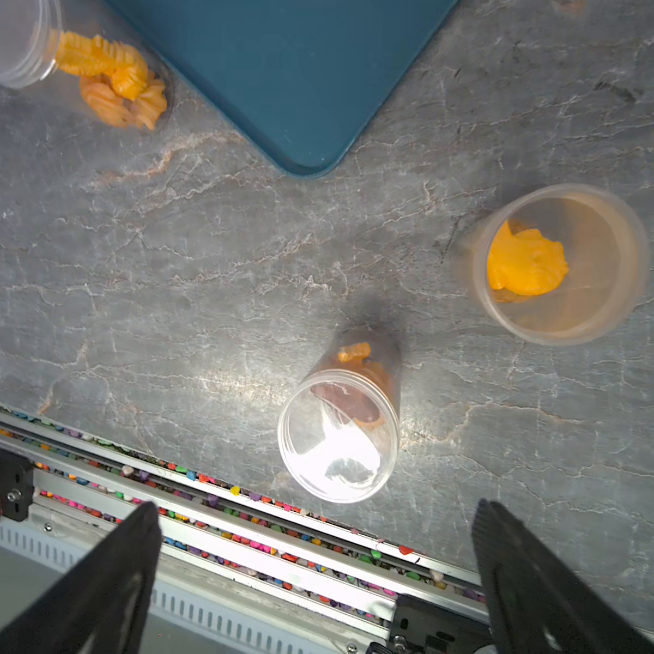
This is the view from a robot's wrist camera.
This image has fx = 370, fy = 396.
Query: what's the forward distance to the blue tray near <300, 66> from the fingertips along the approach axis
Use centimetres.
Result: 27.0 centimetres
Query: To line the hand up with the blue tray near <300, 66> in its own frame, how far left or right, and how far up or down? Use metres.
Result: 0.015 metres left, 0.123 metres up
